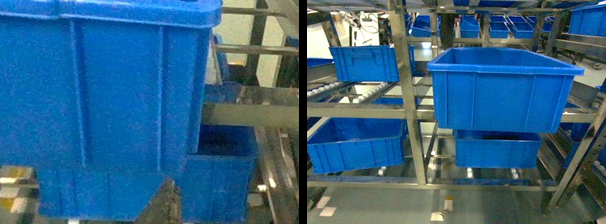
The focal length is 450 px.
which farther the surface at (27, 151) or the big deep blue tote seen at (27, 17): the surface at (27, 151)
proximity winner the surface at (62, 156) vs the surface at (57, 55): the surface at (57, 55)
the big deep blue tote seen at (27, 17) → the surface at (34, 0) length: 13 mm
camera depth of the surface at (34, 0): 323 mm
